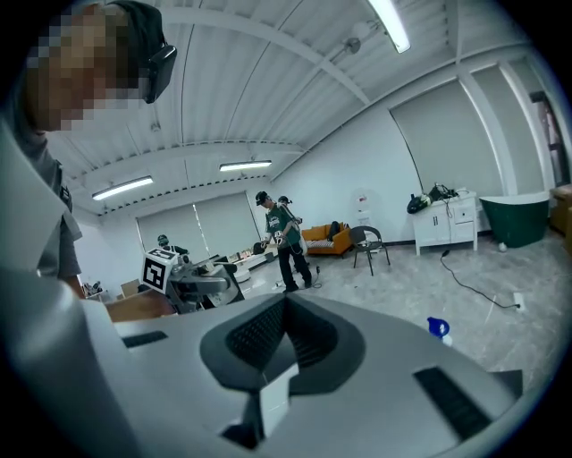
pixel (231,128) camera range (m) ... 1.80
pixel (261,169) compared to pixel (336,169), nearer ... pixel (336,169)
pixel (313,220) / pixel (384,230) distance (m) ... 1.86
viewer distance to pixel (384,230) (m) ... 2.34
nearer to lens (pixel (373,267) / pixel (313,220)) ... pixel (373,267)
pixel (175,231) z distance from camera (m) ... 3.21
